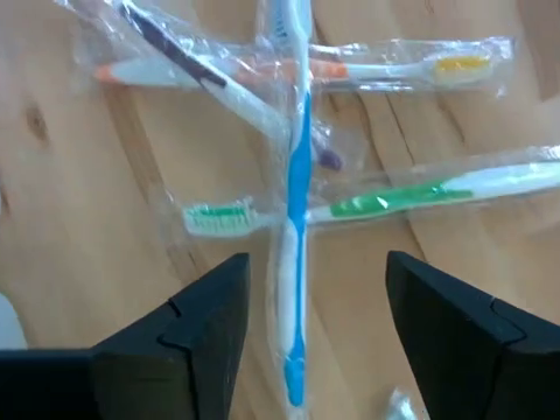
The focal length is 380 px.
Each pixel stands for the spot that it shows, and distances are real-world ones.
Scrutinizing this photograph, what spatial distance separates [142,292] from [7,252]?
0.069 meters

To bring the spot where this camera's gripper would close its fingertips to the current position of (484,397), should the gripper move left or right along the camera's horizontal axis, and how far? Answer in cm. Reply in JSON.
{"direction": "right", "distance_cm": 2.2}

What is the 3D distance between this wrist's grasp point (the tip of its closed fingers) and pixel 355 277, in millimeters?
69

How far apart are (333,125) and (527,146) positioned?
9.1 cm

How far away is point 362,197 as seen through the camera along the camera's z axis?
0.558 ft

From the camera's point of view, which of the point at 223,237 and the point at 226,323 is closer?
the point at 226,323

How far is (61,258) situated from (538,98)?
0.777 feet

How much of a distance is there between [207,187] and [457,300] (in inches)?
5.05

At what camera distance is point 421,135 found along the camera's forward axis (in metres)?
0.174

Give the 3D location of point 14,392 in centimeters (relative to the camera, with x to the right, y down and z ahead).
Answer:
(-2.5, 1.7, 3.6)

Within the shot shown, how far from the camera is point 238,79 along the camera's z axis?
166 millimetres

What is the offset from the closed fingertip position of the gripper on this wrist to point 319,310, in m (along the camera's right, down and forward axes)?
(0.004, 0.029, 0.065)

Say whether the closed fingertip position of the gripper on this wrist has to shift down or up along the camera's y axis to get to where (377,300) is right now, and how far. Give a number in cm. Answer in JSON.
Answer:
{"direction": "down", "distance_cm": 2.4}

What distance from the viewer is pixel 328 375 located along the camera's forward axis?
0.172m

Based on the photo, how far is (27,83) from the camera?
18.7 cm

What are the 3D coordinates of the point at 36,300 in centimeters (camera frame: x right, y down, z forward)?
(-11.5, 4.3, 18.2)

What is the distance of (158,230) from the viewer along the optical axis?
18.0cm

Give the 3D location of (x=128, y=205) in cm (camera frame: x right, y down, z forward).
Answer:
(-7.1, -0.2, 18.1)

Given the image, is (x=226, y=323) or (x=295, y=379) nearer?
(x=226, y=323)

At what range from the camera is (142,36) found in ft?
0.592

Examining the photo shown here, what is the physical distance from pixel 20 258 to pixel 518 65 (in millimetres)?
253

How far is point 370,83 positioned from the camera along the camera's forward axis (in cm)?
17.4

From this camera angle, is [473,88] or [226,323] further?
[473,88]

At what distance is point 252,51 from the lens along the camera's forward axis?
0.571 ft
